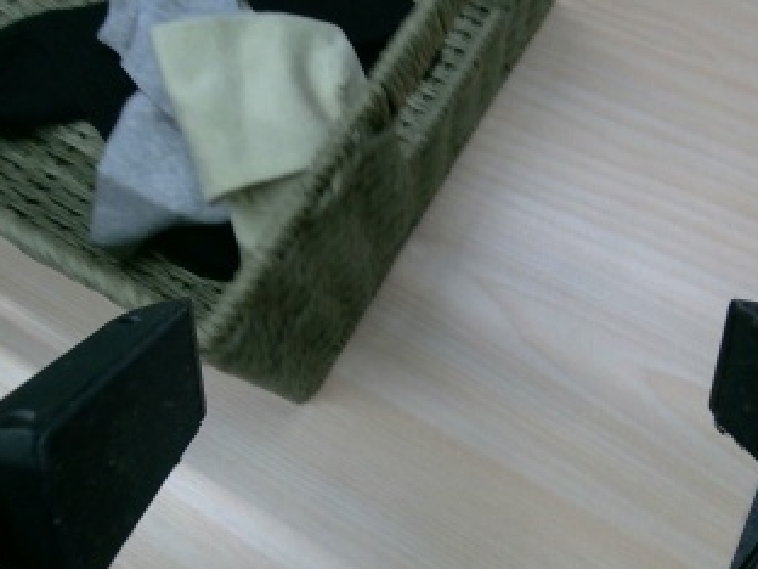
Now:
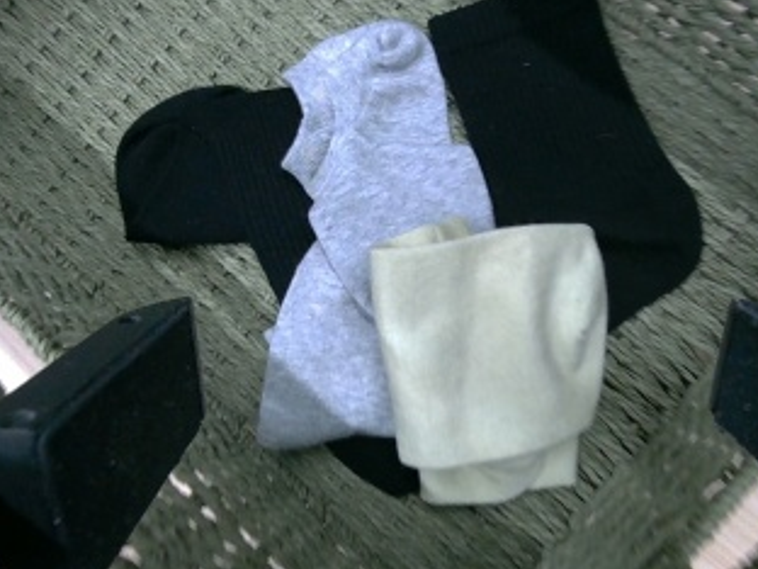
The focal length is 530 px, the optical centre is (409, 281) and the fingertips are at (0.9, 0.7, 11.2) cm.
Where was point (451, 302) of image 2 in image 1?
[221, 62]
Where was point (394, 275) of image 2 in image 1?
[168, 42]
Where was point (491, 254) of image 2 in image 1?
[249, 29]
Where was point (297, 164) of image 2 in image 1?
[112, 37]
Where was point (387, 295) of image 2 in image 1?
[165, 57]
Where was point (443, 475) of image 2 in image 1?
[245, 209]
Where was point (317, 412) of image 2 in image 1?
[142, 206]
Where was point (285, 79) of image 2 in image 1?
out of view
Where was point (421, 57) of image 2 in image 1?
out of view
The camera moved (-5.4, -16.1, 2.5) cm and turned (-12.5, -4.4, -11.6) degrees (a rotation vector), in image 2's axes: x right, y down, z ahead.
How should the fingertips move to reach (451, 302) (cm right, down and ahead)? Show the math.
In image 1: (221, 62)
Lens distortion: small
Without the rotation = (221, 62) rotated by (12.5, 4.4, 11.6) degrees = (309, -117)
Disparity in y = -117 - 302 = -419 px
Pixels from centre = -117 - 281 = -398 px
Depth = (focal length × move down - pixels from centre × move ahead) / disparity = (530 × (-16.1) - (-398) × 2.5) / (-419) = (-8533 - (-995)) / (-419) = -7538 / (-419) = 18.0 cm
Right of the camera = (x - centre x) × depth / focal length = (451 - 409) × 18.0 / 530 = 1.4 cm
Down from the camera = (y - centre y) × depth / focal length = (302 - 281) × 18.0 / 530 = 0.7 cm
From the fingertips = (right, down, depth) - fingertips = (1.4, 0.7, 18.0) - (0.9, 0.7, 11.2) = (0.5, 0.0, 6.8) cm
Between the fingers? no
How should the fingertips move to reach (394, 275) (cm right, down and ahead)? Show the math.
In image 1: (168, 42)
Lens distortion: small
Without the rotation = (168, 42) rotated by (12.5, 4.4, 11.6) degrees = (255, -152)
Disparity in y = -152 - 275 = -427 px
Pixels from centre = -152 - 281 = -433 px
Depth = (focal length × move down - pixels from centre × move ahead) / disparity = (530 × (-16.1) - (-433) × 2.5) / (-427) = (-8533 - (-1082.5)) / (-427) = -7450.5 / (-427) = 17.4 cm
Right of the camera = (x - centre x) × depth / focal length = (394 - 409) × 17.4 / 530 = -0.5 cm
Down from the camera = (y - centre y) × depth / focal length = (275 - 281) × 17.4 / 530 = -0.2 cm
From the fingertips = (right, down, depth) - fingertips = (-0.5, -0.2, 17.4) - (0.9, 0.7, 11.2) = (-1.4, -0.9, 6.2) cm
Between the fingers? no
